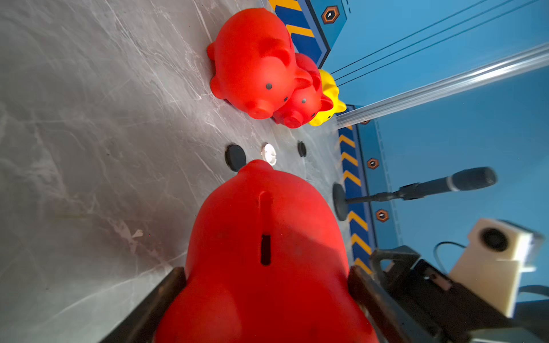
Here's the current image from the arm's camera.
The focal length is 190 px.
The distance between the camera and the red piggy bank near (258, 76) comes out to 209 mm.
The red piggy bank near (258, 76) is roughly 112 mm across.
